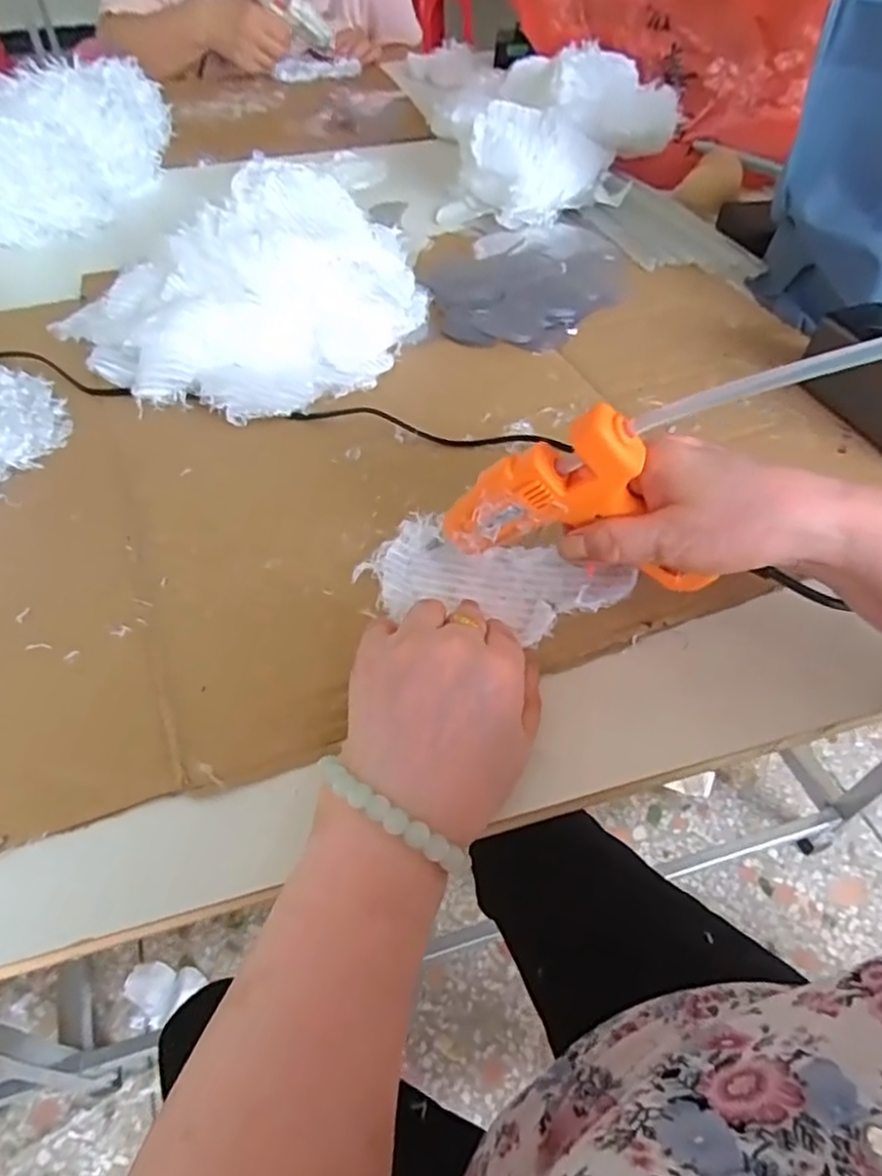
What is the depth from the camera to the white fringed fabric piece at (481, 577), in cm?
38.8
